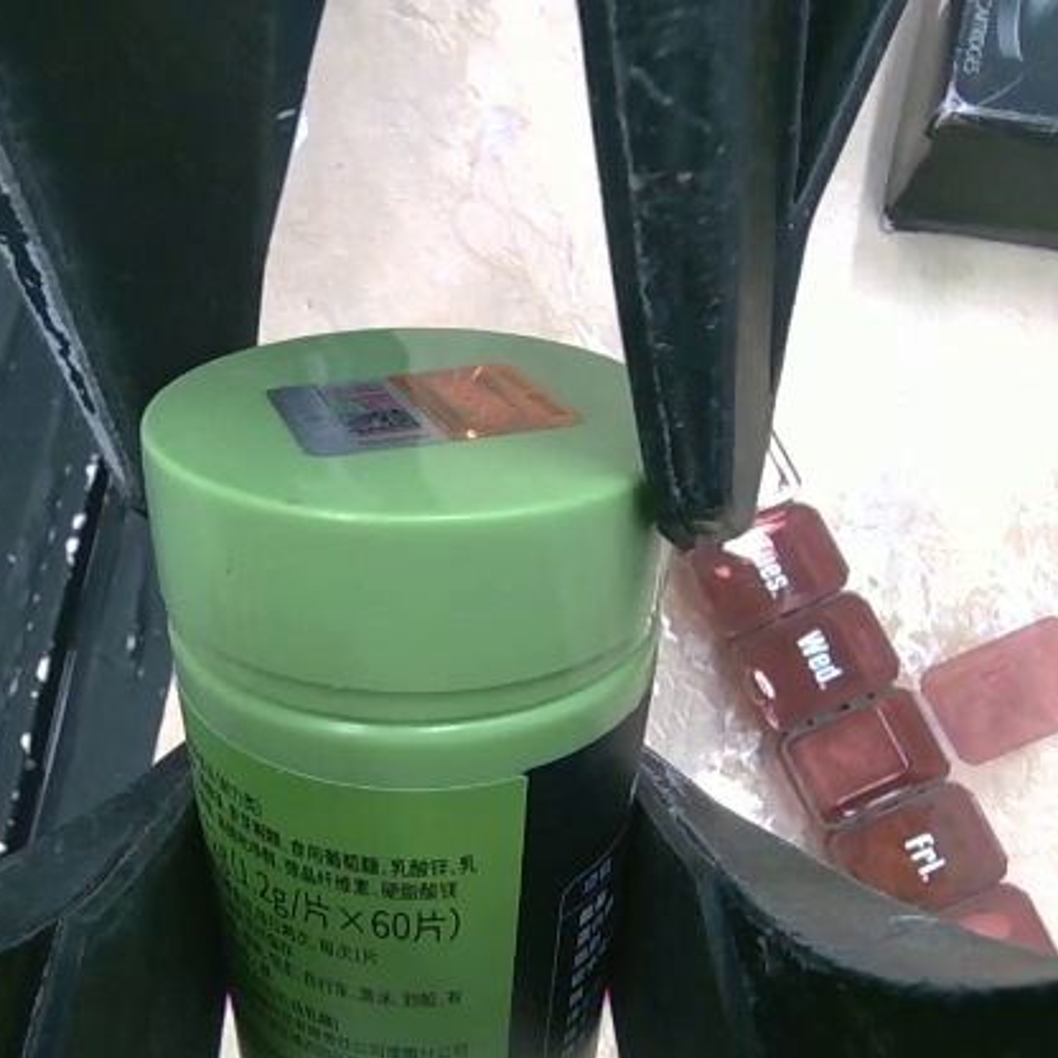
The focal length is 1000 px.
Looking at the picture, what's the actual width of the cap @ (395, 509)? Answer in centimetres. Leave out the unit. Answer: 4.1
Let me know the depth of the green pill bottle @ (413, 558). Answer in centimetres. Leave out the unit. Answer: 7.5
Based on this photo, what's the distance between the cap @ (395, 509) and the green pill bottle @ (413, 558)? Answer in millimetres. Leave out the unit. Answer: 4
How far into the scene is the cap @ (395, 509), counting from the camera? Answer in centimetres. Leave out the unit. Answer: 7.5
